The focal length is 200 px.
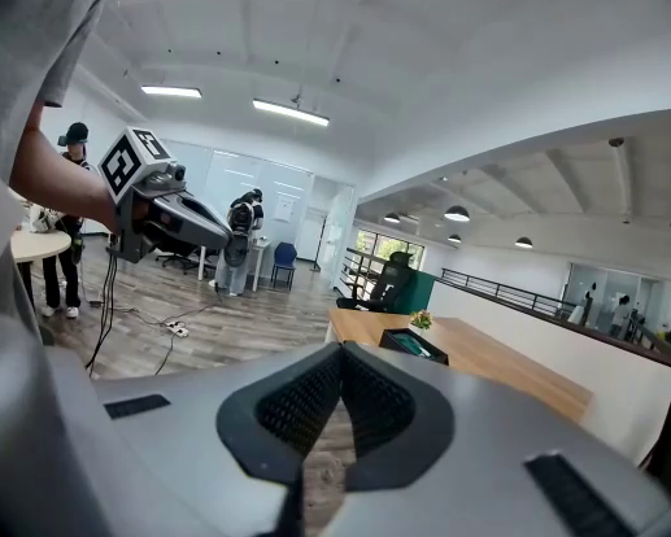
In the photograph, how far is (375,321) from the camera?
3.304 feet

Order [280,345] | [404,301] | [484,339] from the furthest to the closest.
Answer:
[404,301] > [280,345] > [484,339]

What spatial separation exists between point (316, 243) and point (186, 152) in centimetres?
411.6

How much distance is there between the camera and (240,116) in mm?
3200

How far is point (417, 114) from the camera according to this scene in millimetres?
2274

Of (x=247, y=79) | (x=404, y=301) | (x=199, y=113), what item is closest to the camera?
(x=404, y=301)

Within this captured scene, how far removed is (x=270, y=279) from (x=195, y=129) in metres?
3.67

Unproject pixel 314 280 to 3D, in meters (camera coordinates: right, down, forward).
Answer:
(-0.517, 0.310, 4.859)

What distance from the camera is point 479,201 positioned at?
5027 millimetres

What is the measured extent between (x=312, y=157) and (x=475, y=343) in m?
4.19

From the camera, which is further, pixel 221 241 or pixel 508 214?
pixel 508 214

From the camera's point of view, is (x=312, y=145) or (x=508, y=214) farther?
(x=508, y=214)

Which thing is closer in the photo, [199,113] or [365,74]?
[365,74]

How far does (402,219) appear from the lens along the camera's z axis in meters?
6.38

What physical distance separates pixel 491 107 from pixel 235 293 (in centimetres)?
379.7

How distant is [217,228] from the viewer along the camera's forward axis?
22.7 cm

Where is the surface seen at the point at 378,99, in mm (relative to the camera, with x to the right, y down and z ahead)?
(743, -3024, 2689)

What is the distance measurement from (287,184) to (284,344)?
10.442ft

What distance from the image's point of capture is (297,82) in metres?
2.57

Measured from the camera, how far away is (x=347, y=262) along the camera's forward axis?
4.63 m

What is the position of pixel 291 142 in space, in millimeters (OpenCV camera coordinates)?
(-969, -2651, 3580)

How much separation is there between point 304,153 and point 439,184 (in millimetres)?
3757

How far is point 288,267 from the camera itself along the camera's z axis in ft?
12.26
